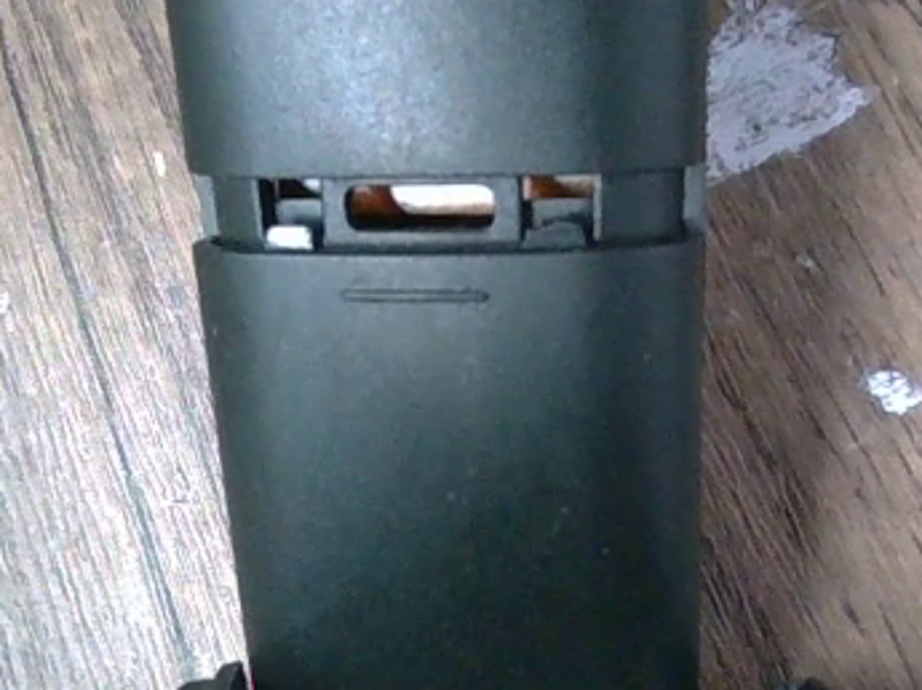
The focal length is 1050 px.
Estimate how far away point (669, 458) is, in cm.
8.3
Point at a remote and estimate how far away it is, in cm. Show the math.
Pixel: (447, 611)
Edge pixels: (207, 339), (701, 339)
Apparent span = 701 − 207 = 494 px
Actual span ≈ 4.0 cm
Distance = focal length × actual span / apparent span = 1050 × 4.0 / 494 = 8.5 cm
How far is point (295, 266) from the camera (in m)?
0.079
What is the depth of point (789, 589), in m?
0.099
